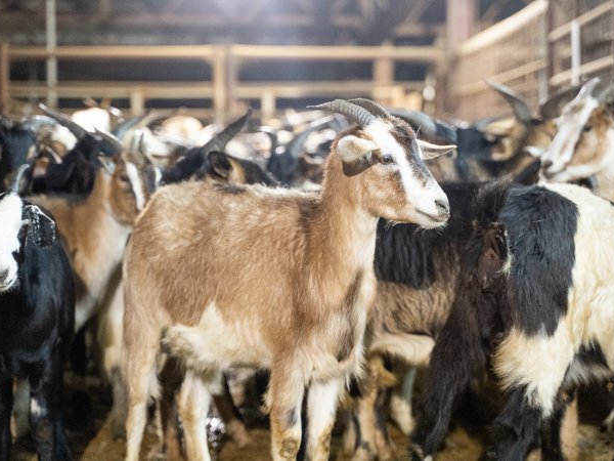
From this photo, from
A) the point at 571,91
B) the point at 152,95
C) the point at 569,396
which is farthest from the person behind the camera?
the point at 152,95

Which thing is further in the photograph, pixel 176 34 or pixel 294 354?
pixel 176 34

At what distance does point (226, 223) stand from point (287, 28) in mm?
15259

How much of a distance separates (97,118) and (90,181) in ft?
15.8

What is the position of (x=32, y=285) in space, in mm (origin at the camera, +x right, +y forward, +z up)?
(-1406, 4692, -280)

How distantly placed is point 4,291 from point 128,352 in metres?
0.76

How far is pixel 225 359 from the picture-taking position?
4.54 metres

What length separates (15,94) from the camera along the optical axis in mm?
15101

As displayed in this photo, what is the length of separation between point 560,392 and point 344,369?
1.10 meters

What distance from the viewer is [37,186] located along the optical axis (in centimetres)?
722

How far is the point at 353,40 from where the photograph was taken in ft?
65.3

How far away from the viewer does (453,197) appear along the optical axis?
5034 mm

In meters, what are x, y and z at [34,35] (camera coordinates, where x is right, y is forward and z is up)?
(-5.34, 17.96, 3.82)

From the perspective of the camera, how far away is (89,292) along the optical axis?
6.07 m

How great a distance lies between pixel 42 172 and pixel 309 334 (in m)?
4.31

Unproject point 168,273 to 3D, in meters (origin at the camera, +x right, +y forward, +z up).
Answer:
(-0.72, 4.77, -0.22)

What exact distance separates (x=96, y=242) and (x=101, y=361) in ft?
2.74

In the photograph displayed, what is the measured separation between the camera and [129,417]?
4.82 m

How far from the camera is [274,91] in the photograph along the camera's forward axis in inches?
631

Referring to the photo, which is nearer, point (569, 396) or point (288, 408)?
point (288, 408)

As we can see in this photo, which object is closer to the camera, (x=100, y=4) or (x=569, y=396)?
(x=569, y=396)

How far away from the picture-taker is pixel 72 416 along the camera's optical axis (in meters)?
6.05

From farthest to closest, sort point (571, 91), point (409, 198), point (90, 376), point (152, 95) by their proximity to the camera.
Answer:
point (152, 95) > point (571, 91) > point (90, 376) > point (409, 198)
